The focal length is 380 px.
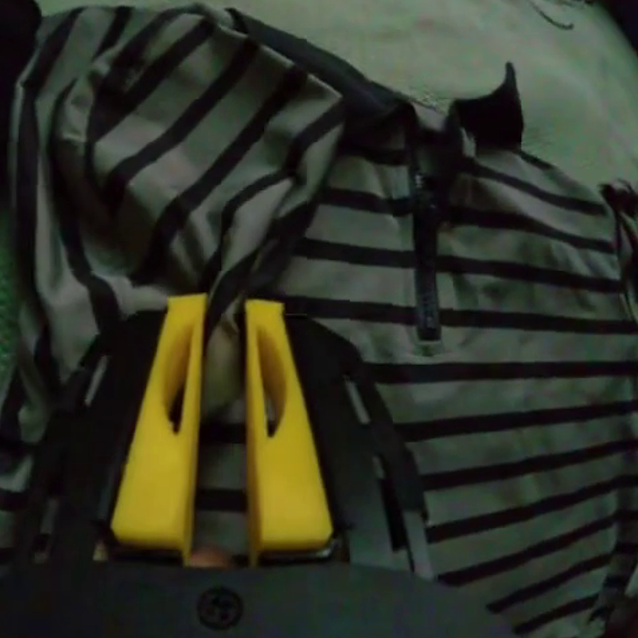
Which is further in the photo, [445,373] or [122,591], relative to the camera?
[445,373]

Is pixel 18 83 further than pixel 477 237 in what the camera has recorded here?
No

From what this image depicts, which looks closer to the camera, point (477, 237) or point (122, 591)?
point (122, 591)

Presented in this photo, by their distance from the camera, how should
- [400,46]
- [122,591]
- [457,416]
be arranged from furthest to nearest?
[400,46] > [457,416] > [122,591]

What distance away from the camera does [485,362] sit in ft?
0.785

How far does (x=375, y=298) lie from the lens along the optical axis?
0.212 meters

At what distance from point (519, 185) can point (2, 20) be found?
0.356 m

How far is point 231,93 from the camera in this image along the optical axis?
17.5cm

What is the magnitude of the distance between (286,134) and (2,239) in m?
0.160

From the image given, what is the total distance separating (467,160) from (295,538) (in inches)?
10.29

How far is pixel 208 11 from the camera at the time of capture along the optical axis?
0.562 ft

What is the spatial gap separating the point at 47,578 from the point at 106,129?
0.614ft

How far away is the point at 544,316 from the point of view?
265 millimetres

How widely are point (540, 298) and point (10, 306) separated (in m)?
0.342

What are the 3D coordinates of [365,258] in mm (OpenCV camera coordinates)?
(27, -34, 213)

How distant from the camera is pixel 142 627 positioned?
0.038 m

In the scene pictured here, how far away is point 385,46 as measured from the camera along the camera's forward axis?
0.284 metres

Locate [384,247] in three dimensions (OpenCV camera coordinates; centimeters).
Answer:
(3.9, -4.1, 22.0)

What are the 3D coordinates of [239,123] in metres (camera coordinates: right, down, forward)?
(-0.037, -0.101, 0.177)

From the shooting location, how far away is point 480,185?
9.86 inches

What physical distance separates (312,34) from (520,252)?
23.1cm

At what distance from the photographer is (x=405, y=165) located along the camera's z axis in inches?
9.35

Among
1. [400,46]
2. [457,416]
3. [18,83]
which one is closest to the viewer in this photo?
[18,83]
